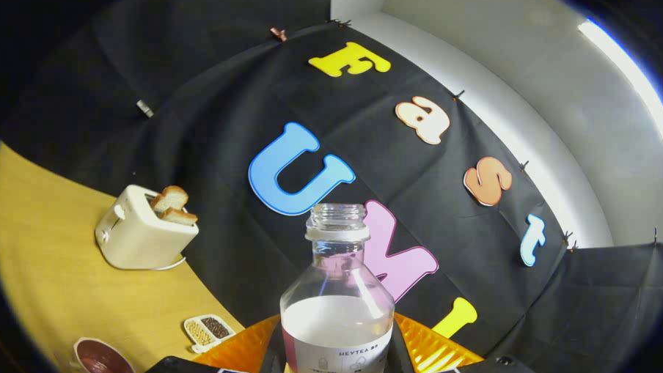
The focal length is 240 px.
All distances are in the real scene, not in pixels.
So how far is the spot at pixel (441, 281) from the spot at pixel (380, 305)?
76.1 centimetres.
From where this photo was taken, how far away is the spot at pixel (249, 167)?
80.6 centimetres.
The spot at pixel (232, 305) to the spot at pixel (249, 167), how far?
53.5 centimetres.
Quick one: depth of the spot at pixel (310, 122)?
88.3 centimetres.
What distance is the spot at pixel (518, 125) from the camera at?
105.6 centimetres.
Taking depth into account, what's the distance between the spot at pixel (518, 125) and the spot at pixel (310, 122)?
118.6 centimetres.
